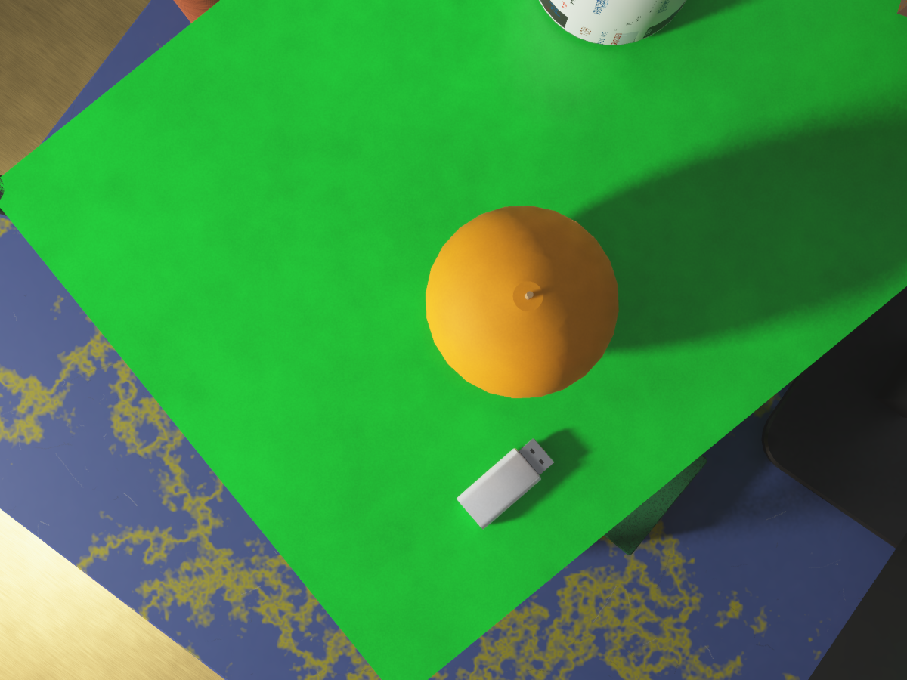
distance camera to the point at (x=458, y=215) = 456 mm
farther from lens, the point at (x=327, y=124) or the point at (x=766, y=661) = The point at (x=766, y=661)
camera depth of the plug located at (x=505, y=483) = 446 mm
spatial distance the point at (x=526, y=669) to the plug located at (x=505, y=483) = 356 mm
camera-to-point at (x=526, y=669) distance = 750 mm
